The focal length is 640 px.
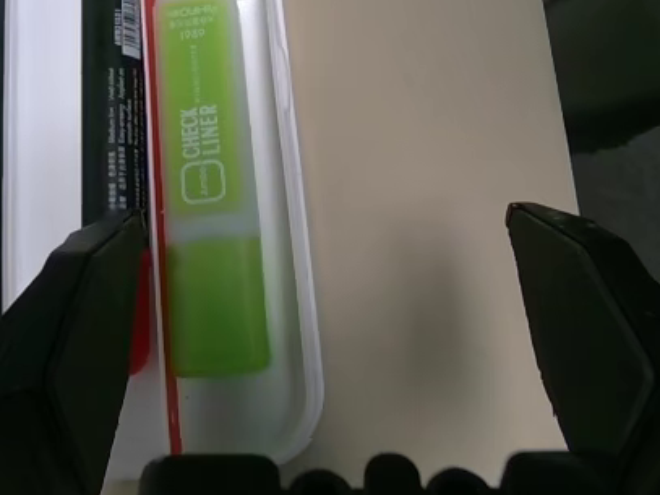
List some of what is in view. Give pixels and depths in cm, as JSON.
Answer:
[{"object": "light green highlighter", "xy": [213, 195], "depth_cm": 16.3}, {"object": "red marker", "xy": [115, 124], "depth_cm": 16.5}]

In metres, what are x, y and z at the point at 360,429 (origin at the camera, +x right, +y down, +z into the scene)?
(0.008, 0.046, 0.167)

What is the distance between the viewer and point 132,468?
16.2 centimetres

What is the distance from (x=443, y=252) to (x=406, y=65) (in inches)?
2.20

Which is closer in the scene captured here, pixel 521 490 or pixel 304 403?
pixel 521 490

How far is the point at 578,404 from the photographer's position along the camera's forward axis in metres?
0.097

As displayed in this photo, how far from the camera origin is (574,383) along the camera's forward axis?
0.098 metres

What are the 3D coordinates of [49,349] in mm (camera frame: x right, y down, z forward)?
(-37, 13, 82)

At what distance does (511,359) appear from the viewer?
170mm

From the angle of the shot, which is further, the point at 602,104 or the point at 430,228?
the point at 602,104

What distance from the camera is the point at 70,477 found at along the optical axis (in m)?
0.087

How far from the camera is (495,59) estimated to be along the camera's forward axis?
18.6 cm

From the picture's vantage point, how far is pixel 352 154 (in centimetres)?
18.1

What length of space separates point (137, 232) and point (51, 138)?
0.079 metres

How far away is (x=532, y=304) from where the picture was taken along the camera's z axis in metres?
0.114

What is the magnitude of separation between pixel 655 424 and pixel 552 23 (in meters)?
0.346

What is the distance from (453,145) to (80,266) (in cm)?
11.6

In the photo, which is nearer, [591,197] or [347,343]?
[347,343]
